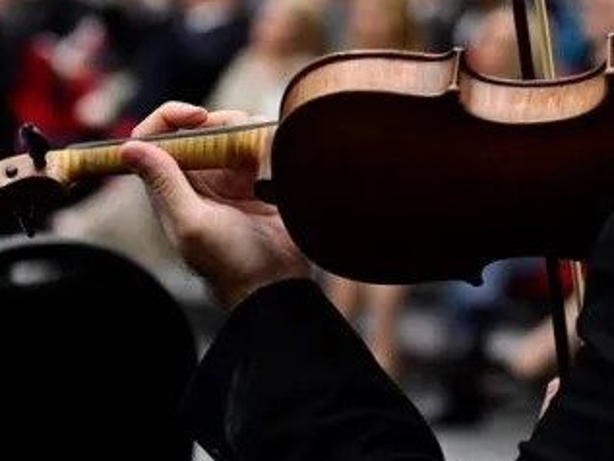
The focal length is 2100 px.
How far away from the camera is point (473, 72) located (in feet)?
6.20

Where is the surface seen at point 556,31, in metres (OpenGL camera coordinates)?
(1.07, 0.85, -8.93)

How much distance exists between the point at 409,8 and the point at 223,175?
559 cm

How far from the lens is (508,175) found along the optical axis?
6.17 ft

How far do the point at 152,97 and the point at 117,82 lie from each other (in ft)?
5.39

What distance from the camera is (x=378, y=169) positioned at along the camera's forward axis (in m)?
1.87

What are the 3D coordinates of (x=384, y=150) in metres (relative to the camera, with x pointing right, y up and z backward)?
(0.07, 0.07, -1.87)

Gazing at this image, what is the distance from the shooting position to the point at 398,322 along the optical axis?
23.8 ft

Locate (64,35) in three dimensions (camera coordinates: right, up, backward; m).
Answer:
(-1.22, 0.98, -10.67)

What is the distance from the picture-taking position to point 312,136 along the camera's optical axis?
1.84 m

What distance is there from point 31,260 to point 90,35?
790 cm

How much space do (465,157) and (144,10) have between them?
9406mm

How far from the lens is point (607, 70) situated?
6.02 ft

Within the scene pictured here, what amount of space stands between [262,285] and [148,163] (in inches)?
6.3

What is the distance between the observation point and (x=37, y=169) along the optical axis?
200 centimetres

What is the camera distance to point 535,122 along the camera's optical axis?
1859mm

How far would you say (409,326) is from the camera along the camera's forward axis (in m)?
8.34
